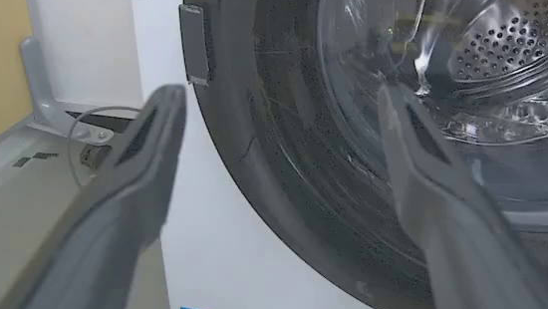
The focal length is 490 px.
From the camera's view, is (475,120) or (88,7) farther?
(88,7)

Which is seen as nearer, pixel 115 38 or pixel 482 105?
pixel 482 105

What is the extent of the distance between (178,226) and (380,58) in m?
0.26

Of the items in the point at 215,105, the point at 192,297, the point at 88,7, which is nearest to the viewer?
the point at 215,105

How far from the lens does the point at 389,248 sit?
41.5cm

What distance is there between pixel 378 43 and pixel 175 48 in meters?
0.17

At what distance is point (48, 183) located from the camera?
1.02 meters

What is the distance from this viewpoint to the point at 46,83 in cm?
107.8

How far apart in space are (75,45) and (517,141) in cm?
93.5

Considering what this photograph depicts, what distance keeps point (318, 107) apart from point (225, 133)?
78 mm

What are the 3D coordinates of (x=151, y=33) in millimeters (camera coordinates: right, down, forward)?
(-101, -98, 389)

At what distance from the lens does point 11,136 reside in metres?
1.08

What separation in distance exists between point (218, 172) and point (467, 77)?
0.769 ft

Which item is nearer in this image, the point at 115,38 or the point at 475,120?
the point at 475,120

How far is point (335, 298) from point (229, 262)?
11.0cm

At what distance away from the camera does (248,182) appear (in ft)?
1.34

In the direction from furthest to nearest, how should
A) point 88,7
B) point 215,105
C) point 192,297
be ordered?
point 88,7 → point 192,297 → point 215,105

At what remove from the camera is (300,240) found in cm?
42.8

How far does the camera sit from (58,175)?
1.04m

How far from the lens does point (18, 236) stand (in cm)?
89.6

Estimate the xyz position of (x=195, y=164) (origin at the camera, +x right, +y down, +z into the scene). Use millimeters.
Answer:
(-72, 9, 453)

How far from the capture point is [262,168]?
0.40 meters

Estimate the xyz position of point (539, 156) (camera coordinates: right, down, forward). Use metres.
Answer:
(0.226, 0.003, 0.410)
